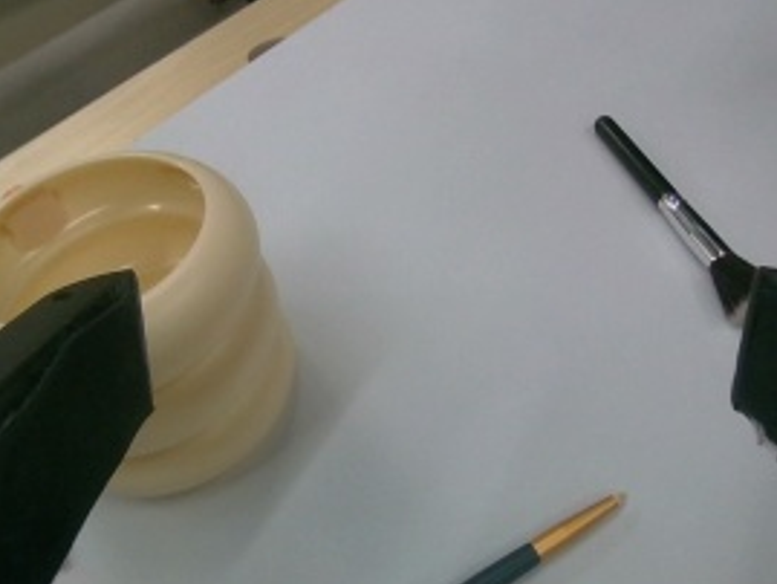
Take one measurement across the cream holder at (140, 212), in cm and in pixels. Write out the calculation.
Physical span ≈ 12.6 cm
Opposite edges: (9, 197), (272, 423)
Span in pixels = √((272 − 9)² + (423 − 197)²) = 347 px
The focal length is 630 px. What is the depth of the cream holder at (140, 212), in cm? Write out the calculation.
Distance = focal length × physical span / span in pixels = 630 × 12.6 / 347 = 22.9 cm
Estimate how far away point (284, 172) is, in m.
0.37
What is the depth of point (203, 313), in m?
0.19
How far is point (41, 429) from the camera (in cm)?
6.5
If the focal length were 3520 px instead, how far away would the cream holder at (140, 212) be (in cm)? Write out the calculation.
Distance = focal length × physical span / span in pixels = 3520 × 12.6 / 347 = 127.8 cm
